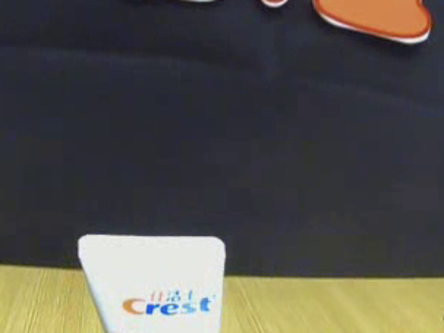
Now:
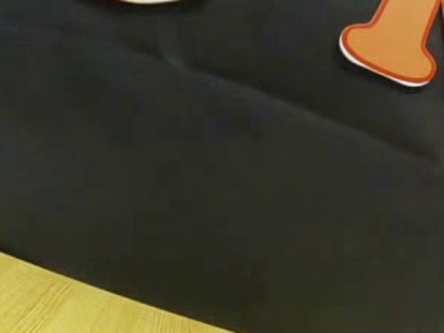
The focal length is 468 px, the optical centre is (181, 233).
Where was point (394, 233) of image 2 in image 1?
[237, 151]
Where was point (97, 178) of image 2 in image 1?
out of view
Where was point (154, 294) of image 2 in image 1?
[30, 259]
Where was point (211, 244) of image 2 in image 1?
[61, 203]
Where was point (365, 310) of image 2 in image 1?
[234, 229]
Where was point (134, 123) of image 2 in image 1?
out of view
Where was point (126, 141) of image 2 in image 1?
out of view
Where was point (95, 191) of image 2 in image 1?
out of view
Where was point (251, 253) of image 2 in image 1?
[100, 202]
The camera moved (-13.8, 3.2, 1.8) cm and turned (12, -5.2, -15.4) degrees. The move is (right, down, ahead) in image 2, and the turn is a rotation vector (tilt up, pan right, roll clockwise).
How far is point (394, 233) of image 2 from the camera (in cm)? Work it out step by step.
In image 1: (237, 151)
Lens distortion: too large to triangulate
Depth ~ 55.4 cm
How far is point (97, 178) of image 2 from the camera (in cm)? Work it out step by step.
In image 1: out of view, so can't triangulate
Depth ~ 57.3 cm
